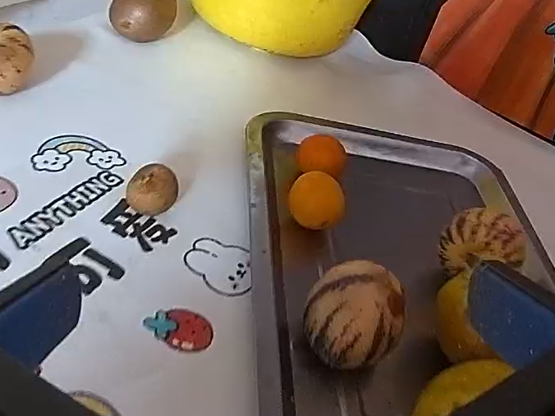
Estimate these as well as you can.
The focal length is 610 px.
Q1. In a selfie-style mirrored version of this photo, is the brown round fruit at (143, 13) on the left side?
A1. No.

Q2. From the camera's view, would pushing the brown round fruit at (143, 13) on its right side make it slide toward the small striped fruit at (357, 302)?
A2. No.

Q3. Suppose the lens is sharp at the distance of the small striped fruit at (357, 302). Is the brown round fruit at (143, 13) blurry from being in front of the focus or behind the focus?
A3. Behind the focus.

